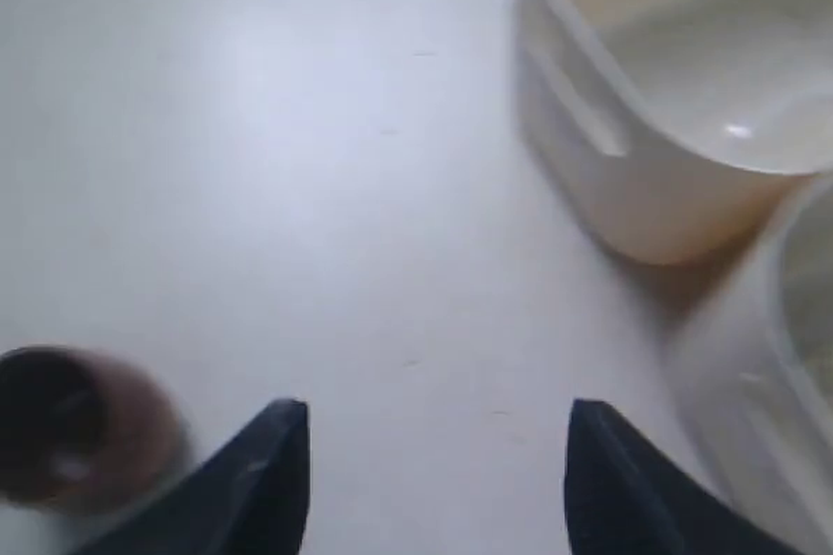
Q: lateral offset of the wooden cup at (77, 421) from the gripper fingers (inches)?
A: Around 7.0 inches to the left.
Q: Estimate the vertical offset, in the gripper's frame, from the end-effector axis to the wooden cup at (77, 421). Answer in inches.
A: Move the gripper 4.7 inches down.
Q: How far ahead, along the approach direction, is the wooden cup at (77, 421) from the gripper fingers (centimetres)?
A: Around 19.3 centimetres to go.
